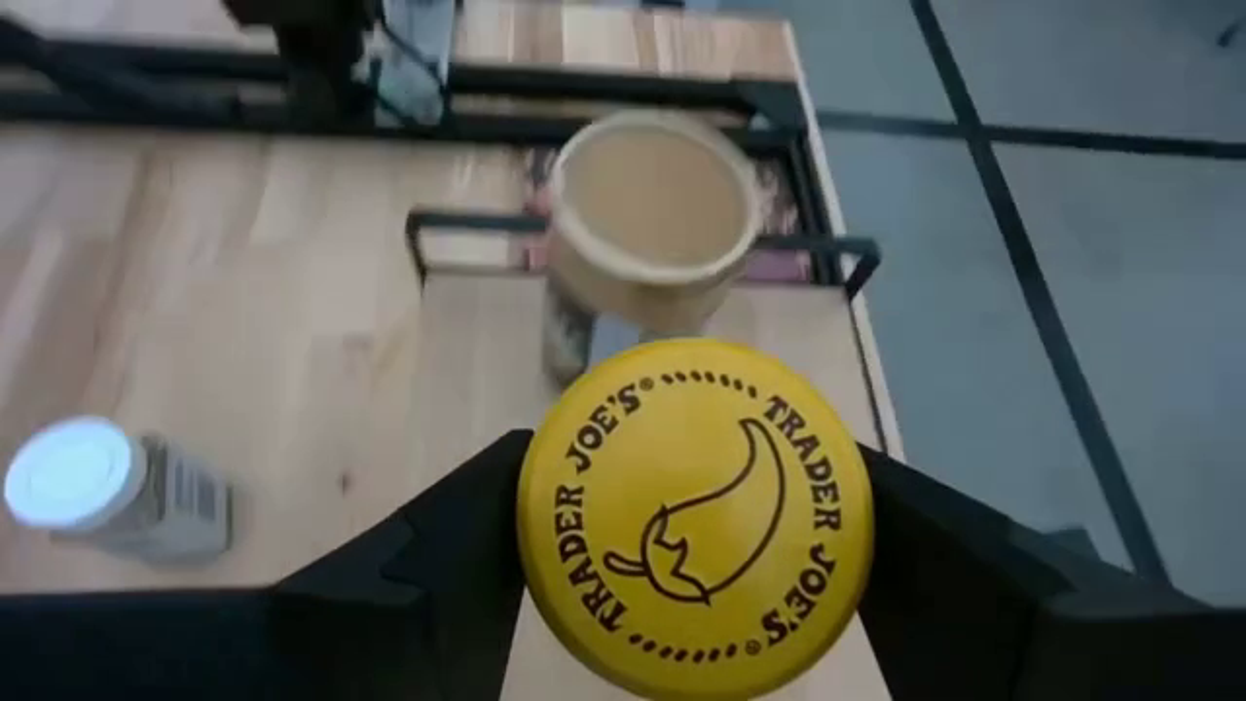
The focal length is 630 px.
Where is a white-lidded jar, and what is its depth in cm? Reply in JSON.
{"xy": [102, 485], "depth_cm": 25.8}
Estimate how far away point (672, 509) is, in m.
0.08
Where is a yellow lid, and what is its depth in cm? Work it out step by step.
Location: (697, 516)
Edge pixels: (518, 517), (871, 517)
Size in the image = 871 − 518 = 353 px
True size ≈ 4.6 cm
Depth = focal length × true size / size in the image = 630 × 4.6 / 353 = 8.2 cm
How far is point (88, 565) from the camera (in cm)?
33.8
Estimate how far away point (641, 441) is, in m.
0.08
